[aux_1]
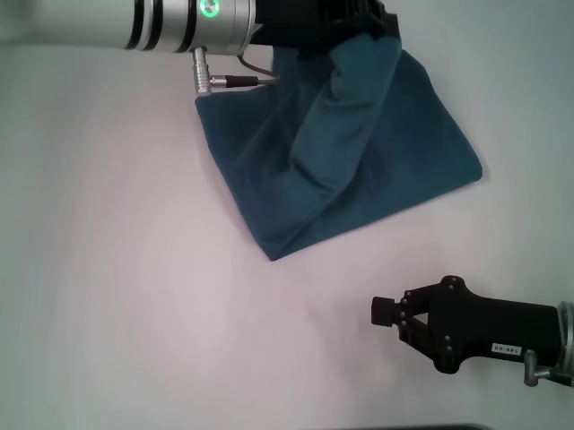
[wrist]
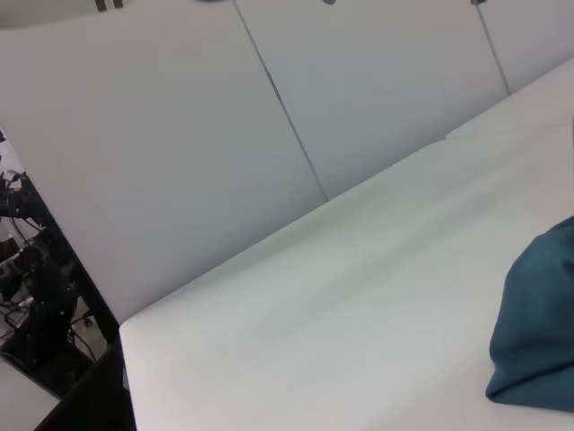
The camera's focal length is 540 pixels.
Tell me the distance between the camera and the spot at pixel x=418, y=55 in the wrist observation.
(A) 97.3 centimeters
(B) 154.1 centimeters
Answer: A
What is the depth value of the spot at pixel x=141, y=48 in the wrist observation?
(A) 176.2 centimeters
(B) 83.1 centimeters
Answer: B
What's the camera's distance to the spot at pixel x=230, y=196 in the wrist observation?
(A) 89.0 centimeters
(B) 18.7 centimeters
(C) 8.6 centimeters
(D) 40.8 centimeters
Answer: A
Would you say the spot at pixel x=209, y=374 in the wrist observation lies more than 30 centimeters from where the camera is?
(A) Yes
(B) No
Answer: A
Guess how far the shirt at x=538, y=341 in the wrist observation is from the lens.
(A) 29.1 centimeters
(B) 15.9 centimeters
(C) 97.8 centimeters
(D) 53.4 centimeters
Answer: A
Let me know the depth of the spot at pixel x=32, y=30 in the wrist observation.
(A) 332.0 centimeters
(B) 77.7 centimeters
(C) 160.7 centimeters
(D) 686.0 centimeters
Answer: B
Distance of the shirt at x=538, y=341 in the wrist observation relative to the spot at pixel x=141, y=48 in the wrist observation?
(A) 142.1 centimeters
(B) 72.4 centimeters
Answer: B
